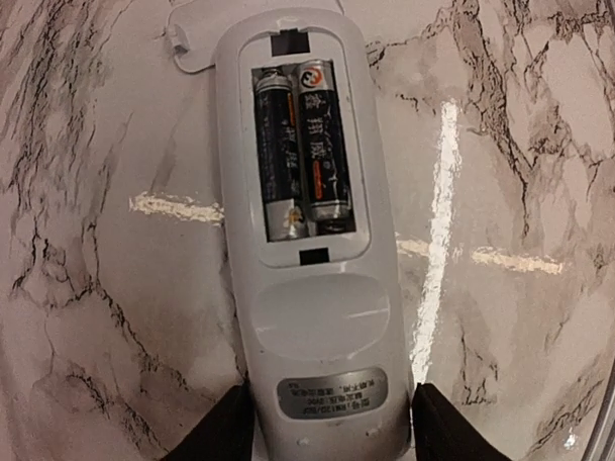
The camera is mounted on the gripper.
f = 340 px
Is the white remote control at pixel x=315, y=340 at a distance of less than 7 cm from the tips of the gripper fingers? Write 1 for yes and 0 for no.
1
